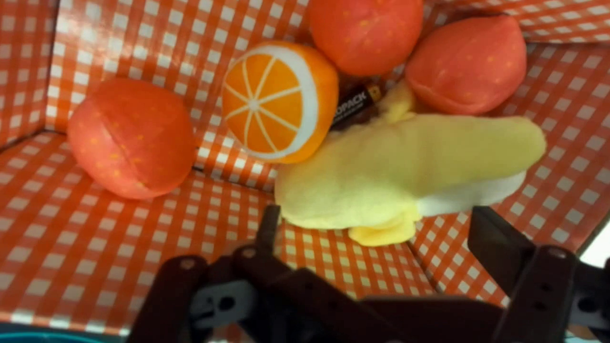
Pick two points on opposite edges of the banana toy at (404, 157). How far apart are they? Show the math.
Actual span ≈ 6.4 cm
Endpoints: (381, 101), (429, 216)
Span in pixels = √((429 - 381)² + (216 - 101)²) = 125 px
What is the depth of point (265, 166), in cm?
21.0
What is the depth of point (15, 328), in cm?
13.3
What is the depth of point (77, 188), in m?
0.157
